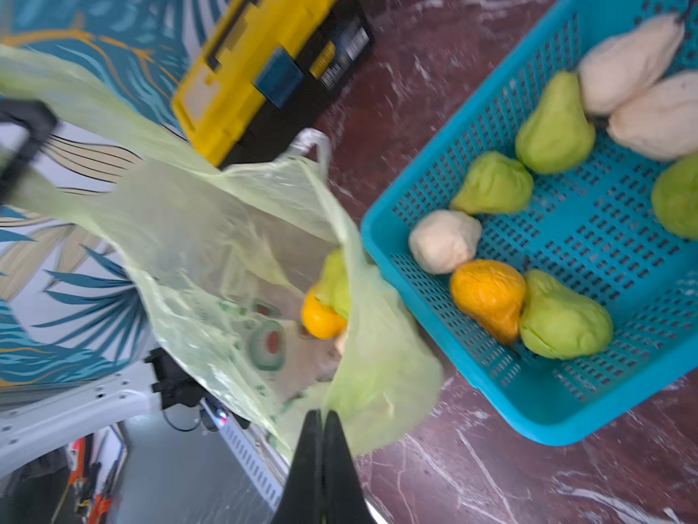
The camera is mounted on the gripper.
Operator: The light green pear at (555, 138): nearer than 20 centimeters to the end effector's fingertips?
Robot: no
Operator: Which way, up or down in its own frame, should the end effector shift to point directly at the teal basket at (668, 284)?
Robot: down
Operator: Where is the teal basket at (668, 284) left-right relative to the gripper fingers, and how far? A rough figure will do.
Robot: 33 centimeters to the right
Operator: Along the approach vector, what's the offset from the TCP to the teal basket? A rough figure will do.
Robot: approx. 18 centimeters
